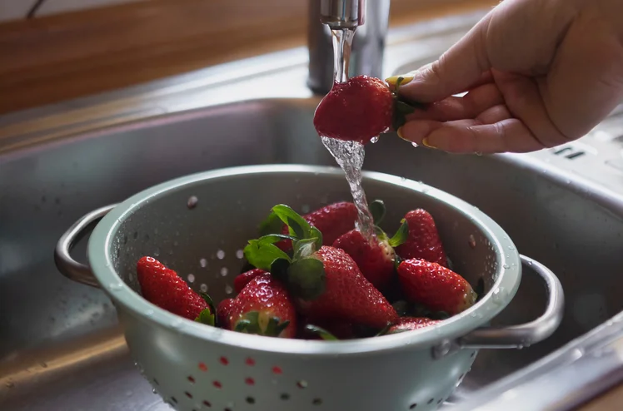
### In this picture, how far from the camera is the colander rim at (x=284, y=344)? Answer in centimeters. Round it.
45cm.

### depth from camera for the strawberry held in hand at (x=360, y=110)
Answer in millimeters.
533mm.

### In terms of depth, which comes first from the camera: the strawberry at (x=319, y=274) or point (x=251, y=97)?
The strawberry at (x=319, y=274).

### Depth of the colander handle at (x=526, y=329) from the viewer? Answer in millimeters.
467mm.

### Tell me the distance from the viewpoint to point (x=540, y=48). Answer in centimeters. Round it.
59cm.

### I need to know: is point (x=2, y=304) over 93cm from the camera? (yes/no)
No.

